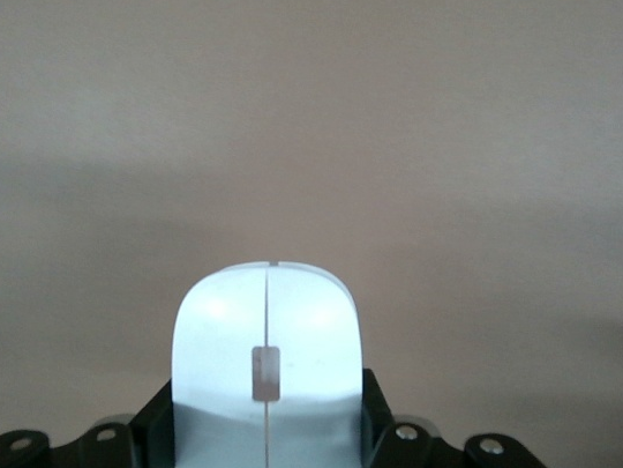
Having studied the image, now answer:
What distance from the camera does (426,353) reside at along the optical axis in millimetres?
326

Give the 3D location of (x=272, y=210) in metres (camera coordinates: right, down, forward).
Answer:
(-0.028, -0.016, 0.320)

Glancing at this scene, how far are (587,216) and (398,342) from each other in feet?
0.51

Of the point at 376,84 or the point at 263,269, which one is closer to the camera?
the point at 263,269

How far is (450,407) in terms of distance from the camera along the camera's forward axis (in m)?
0.33

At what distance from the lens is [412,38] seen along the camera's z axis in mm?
297

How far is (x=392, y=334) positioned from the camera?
0.33 metres

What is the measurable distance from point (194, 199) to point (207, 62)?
0.10 metres

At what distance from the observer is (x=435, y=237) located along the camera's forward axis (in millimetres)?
314

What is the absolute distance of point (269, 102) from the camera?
0.31 meters

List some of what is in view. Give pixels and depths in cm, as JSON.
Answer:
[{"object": "mouse", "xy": [267, 386], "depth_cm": 13.3}]

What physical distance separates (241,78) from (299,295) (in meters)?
0.22

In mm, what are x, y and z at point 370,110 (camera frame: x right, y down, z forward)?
(40, -84, 306)

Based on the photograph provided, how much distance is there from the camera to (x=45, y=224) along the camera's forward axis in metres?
0.33

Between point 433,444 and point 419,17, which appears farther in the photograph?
point 419,17

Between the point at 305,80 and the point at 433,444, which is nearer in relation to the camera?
the point at 433,444

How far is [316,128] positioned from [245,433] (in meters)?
0.22

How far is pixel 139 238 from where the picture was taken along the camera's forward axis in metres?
0.33
